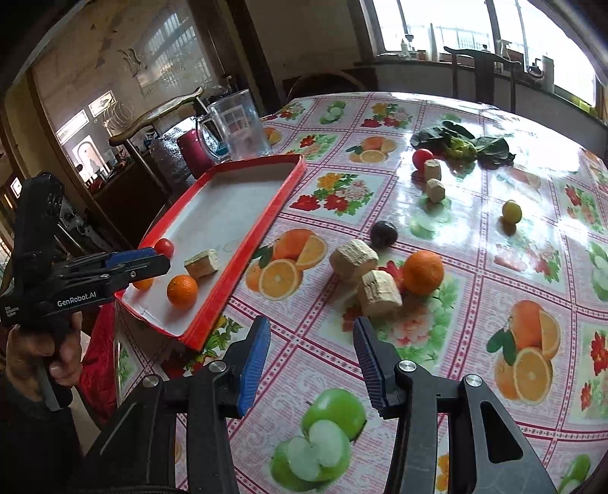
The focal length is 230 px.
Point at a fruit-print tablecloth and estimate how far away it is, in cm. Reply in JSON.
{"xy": [475, 304], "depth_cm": 15.6}
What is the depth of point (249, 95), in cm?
31.9
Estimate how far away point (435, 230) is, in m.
0.215
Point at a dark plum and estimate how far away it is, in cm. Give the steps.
Pixel: (384, 234)
Edge pixels: (384, 220), (384, 248)
Span in the image = 248 - 220 = 28 px
Real span ~ 2.5 cm
Depth = focal length * real span / span in the image = 230 * 2.5 / 28 = 20.5 cm
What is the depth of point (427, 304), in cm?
17.0
